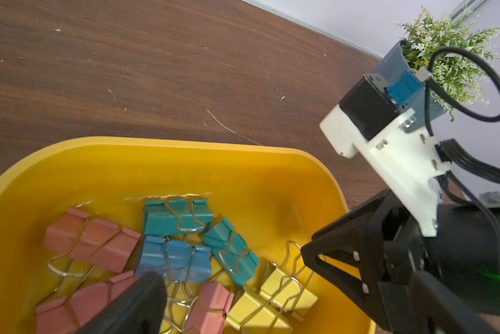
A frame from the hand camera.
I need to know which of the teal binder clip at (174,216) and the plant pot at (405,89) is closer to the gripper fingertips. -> The plant pot
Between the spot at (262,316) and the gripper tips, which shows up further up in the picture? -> The gripper tips
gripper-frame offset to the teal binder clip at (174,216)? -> Left by 9.0 cm, then down by 6.3 cm, then forward by 9.5 cm
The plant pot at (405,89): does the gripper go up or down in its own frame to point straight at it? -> Up
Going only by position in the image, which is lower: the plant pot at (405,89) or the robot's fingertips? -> The robot's fingertips
